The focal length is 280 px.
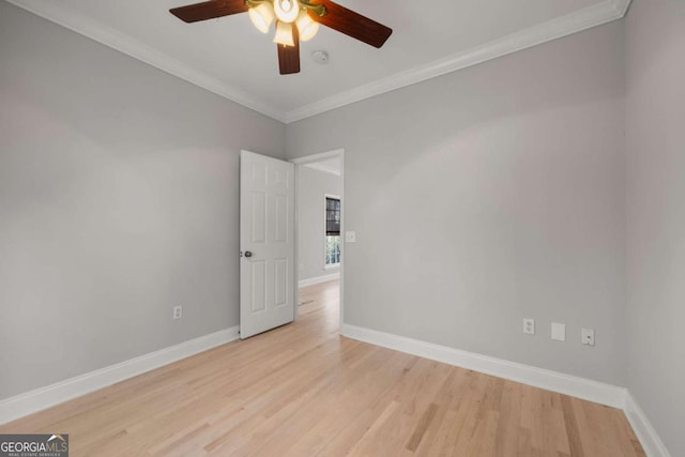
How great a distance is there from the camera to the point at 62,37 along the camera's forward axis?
1.96 meters

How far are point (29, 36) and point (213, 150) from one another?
135cm

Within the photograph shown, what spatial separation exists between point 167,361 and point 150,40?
2.73 metres

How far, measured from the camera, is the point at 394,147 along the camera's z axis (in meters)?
2.84

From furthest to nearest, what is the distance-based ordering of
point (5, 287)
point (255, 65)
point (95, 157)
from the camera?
1. point (255, 65)
2. point (95, 157)
3. point (5, 287)

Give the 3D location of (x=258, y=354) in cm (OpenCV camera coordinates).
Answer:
(-81, 122, 267)

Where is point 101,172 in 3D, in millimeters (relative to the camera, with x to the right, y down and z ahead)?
(-1849, -426, 2127)

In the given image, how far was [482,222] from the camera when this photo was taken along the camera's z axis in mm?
2361

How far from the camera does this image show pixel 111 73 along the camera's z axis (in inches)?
86.2

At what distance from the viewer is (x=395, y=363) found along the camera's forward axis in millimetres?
2516

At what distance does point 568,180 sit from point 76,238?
11.8ft

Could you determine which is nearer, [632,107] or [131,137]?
[632,107]

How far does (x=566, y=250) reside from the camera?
2031 mm

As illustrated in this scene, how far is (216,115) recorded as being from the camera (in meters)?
2.91

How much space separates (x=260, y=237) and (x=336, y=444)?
2207 mm

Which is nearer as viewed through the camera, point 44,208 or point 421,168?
point 44,208

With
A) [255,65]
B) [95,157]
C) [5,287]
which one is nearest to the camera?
[5,287]

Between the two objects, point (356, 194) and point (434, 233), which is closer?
point (434, 233)

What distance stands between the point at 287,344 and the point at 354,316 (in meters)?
0.77

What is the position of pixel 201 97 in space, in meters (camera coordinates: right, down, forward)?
(-1.41, -1.31, 2.78)

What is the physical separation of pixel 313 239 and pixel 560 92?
197 inches

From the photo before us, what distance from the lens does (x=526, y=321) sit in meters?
2.17

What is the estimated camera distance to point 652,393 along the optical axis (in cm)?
149
